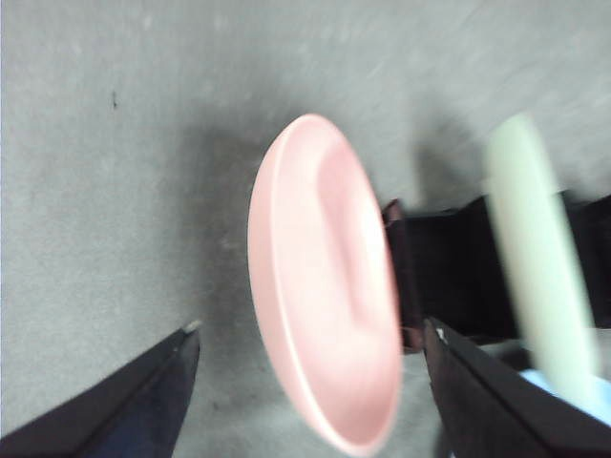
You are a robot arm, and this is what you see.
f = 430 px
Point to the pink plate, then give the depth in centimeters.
[325, 277], 29.8 cm
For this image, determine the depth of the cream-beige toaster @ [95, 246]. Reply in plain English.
No cream-beige toaster in view, so I can't say.
